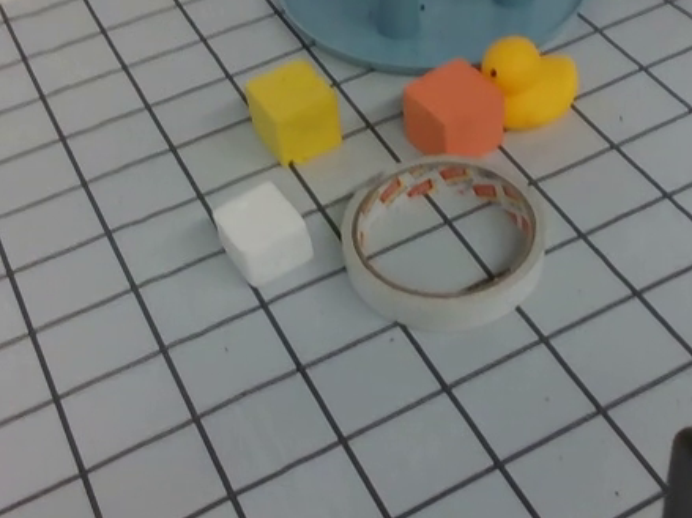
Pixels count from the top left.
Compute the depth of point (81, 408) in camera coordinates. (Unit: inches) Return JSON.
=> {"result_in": 16.1}
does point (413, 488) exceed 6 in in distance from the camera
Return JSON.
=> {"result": true}
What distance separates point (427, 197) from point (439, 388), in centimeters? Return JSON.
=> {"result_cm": 11.0}
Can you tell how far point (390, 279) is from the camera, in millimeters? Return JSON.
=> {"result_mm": 437}
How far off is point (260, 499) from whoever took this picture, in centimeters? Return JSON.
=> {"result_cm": 37.3}
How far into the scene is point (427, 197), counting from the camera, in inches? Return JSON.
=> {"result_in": 18.5}
